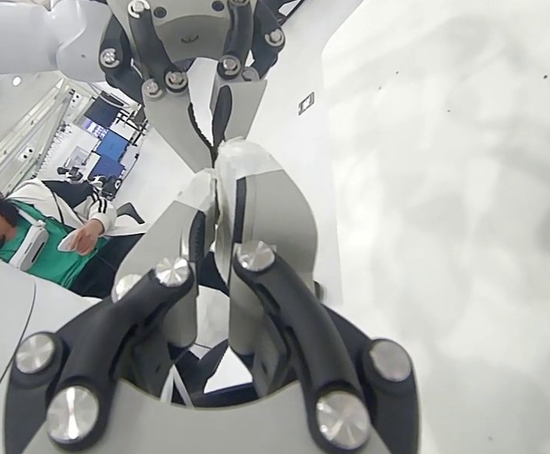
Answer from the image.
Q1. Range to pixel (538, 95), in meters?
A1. 0.220m

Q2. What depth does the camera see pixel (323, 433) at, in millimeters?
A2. 64mm

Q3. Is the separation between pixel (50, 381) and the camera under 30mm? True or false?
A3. false

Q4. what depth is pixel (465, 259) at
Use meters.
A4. 0.218m

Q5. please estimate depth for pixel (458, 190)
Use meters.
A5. 0.238m

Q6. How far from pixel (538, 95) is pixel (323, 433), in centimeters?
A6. 23.2cm

